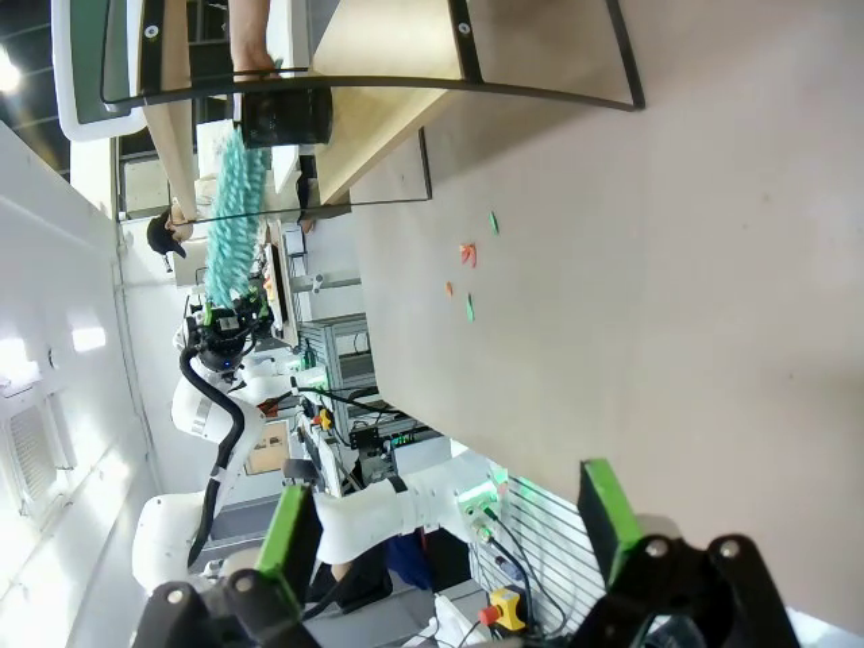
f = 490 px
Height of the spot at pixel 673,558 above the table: 23 cm
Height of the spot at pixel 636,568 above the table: 24 cm
